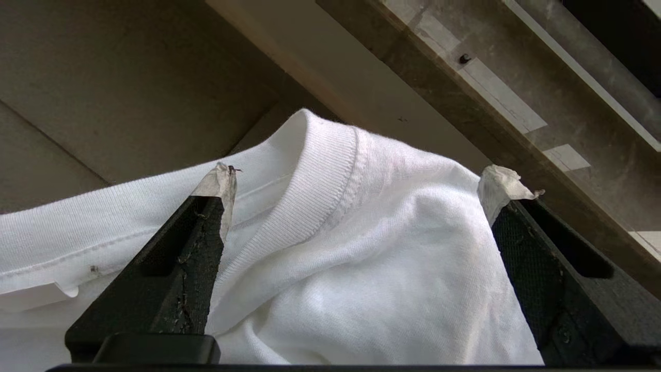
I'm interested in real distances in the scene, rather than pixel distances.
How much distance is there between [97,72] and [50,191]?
16.4 centimetres

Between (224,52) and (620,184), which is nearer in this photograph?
(620,184)

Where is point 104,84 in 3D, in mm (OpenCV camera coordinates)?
(-303, -134, 437)

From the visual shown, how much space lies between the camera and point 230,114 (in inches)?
18.41

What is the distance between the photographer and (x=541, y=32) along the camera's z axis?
10.32 inches

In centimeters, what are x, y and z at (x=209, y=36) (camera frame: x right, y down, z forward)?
(-17.5, -21.3, 47.3)

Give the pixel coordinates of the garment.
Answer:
[361, 269]

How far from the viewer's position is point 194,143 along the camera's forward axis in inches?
17.88

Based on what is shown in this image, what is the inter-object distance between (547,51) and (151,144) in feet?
1.487

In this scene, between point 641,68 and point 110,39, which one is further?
point 110,39

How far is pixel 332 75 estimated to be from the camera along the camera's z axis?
0.362 meters

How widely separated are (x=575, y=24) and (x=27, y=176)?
593 mm

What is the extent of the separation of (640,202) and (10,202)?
657 millimetres

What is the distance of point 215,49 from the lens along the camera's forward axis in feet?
1.553

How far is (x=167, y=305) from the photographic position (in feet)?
0.218

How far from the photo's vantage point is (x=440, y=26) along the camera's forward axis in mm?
245

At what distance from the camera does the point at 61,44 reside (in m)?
0.432

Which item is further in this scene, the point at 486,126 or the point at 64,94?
the point at 64,94
